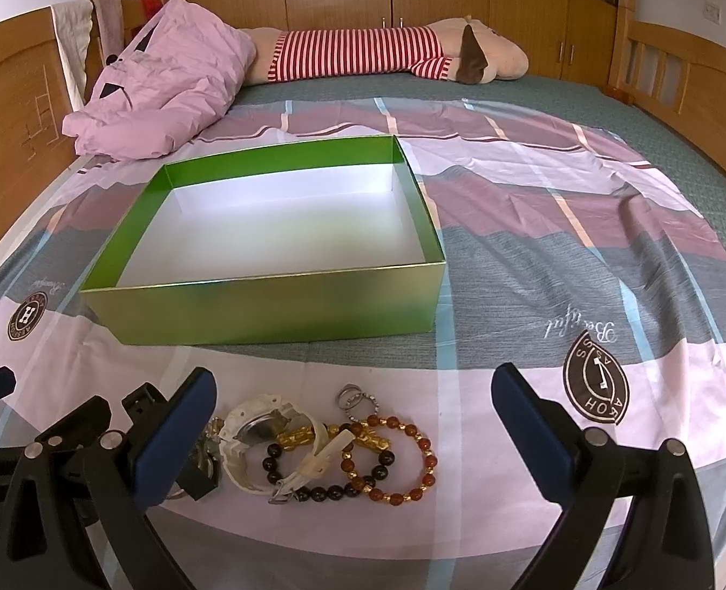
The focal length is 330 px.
Query: Quick check: how far is the long striped plush toy seen at (x=377, y=53) from the chunky white plastic watch seen at (x=263, y=436)? Roughly is fine.
Result: 99 centimeters
Query: Quick check: how far is the spot at pixel (x=465, y=267) from the spot at pixel (x=553, y=41)? Roughly is fine.
Result: 134 centimeters
Query: Quick check: how far is the green box seen at (x=274, y=301) from the crumpled pink quilt seen at (x=166, y=85)? Roughly is fine.
Result: 62 centimeters
Query: Quick check: how far is the smooth striped bedsheet seen at (x=549, y=269) from the spot at pixel (x=385, y=234)? Roughly is fine.
Result: 16 centimeters
Query: Quick check: how far is the spot at pixel (x=500, y=211) from the spot at pixel (x=609, y=118)? Roughly is fine.
Result: 81 centimeters
